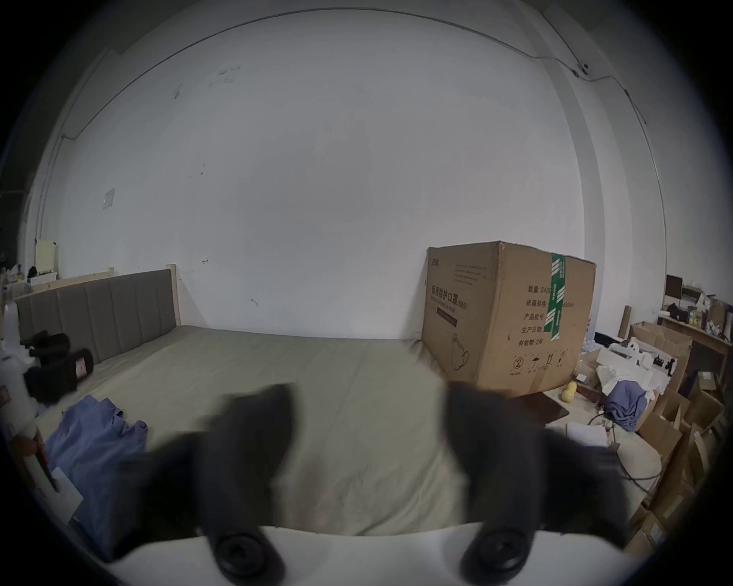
the spot at pixel column 323, row 120 depth value: 94.5cm
the spot at pixel column 279, row 238 depth value: 104.8cm
the spot at pixel column 438, row 231 depth value: 108.8cm
the spot at pixel column 342, row 116 depth value: 94.6cm
the spot at pixel column 273, row 257 depth value: 106.3cm
the spot at pixel column 260, row 257 depth value: 105.7cm
the spot at pixel column 233, row 256 camera distance: 104.5cm
line length the spot at pixel column 233, row 256 to the spot at pixel column 323, row 120: 91.6cm
